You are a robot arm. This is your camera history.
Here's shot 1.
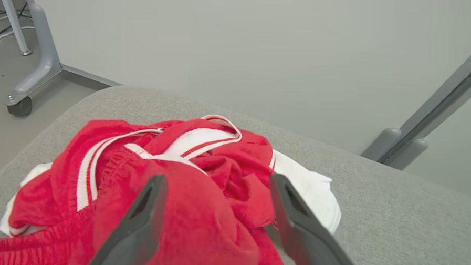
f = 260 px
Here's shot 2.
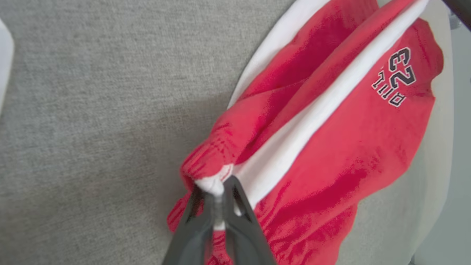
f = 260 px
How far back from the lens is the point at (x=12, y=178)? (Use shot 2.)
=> Approx. 93mm.
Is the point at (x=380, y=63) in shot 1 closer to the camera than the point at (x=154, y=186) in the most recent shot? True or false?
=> False.
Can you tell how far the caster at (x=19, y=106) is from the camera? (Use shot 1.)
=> Approx. 681mm.
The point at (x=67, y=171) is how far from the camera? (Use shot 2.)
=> Approx. 107mm.
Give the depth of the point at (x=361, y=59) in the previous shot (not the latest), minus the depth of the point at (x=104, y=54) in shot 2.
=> 419mm.
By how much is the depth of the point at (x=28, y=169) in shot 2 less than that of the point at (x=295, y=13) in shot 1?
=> 425mm.
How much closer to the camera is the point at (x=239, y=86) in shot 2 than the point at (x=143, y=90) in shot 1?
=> 161mm.
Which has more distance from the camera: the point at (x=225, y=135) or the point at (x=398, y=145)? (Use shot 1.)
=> The point at (x=398, y=145).
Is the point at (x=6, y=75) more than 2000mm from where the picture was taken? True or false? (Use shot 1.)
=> False.
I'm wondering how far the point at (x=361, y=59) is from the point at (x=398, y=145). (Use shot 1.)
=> Approx. 261mm.
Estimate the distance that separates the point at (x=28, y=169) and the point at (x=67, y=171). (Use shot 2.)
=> Approx. 14mm.
